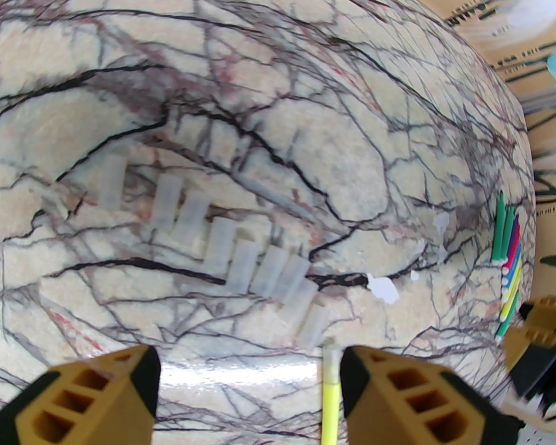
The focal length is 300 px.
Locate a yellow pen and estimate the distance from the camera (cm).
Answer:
(329,397), 22.2 cm

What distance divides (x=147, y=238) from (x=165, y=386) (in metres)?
0.110

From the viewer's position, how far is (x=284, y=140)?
0.221 meters

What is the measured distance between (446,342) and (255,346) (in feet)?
0.871

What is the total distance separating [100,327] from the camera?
163mm

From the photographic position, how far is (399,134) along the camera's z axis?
274mm

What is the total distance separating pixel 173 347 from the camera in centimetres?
18.3

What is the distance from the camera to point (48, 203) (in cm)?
15.1

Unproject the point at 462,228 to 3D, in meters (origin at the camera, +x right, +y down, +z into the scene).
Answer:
(0.236, 0.009, 0.320)

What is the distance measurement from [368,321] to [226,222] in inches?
6.18

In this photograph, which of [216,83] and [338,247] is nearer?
[216,83]

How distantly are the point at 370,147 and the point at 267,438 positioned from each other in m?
0.280

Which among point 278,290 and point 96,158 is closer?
point 96,158

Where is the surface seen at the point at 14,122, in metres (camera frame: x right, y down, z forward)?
(-0.188, -0.072, 0.136)

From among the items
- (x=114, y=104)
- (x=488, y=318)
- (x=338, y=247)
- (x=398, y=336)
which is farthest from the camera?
(x=488, y=318)

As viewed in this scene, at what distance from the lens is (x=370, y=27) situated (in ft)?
0.894

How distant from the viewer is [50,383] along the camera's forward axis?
0.050 metres
